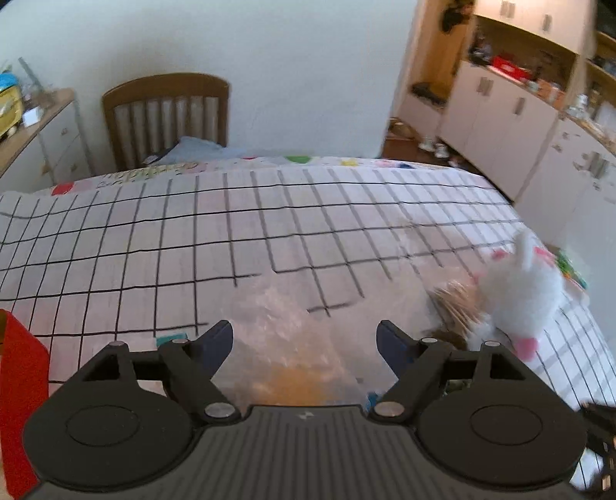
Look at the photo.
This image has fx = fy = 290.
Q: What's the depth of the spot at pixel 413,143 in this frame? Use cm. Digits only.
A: 247.1
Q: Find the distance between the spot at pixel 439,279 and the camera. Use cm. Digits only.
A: 29.8
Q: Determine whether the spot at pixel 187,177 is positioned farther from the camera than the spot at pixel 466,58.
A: nope
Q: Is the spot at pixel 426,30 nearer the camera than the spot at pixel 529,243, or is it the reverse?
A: spot at pixel 529,243
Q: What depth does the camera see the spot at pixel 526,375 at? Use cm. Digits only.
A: 6.2
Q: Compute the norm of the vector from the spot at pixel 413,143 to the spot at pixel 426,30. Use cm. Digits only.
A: 127.7
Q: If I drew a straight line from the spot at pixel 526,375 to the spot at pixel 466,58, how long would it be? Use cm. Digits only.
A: 270.0
